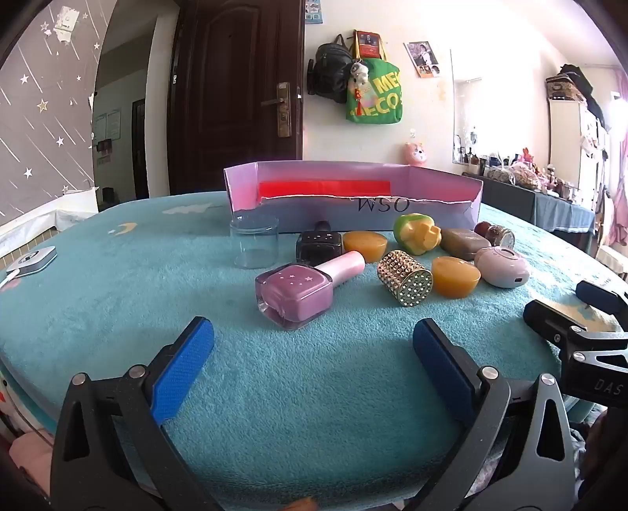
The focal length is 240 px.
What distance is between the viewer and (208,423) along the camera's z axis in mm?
66

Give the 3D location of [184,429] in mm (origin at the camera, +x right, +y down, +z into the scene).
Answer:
(-46, 65, 61)

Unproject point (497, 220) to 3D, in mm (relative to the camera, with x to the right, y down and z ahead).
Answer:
(331, -54, 338)

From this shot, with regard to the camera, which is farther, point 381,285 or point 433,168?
point 433,168

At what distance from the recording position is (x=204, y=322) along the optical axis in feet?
0.326

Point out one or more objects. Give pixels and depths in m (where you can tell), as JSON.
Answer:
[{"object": "black bottle", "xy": [318, 246], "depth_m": 0.176}, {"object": "lilac cardboard box", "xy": [298, 222], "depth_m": 0.244}, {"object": "gold studded cylinder", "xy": [406, 277], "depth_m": 0.129}, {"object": "pink nail-polish-shaped bottle", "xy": [298, 295], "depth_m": 0.117}, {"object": "brown case", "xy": [463, 242], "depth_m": 0.191}, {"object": "clear glass", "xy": [255, 246]}]

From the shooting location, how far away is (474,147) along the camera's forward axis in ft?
4.379

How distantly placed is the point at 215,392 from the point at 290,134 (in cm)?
106.8

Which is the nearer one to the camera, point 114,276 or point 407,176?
point 114,276

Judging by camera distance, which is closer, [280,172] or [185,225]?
[185,225]

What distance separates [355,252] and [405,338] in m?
0.072

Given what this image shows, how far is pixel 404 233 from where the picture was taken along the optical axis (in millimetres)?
197

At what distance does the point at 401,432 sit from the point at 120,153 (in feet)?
15.139

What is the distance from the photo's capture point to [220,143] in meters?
1.069

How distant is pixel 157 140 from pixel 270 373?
161.3 centimetres

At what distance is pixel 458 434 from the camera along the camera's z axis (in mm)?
57

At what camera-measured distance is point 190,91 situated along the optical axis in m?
0.991

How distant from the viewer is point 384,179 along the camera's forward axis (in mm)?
454
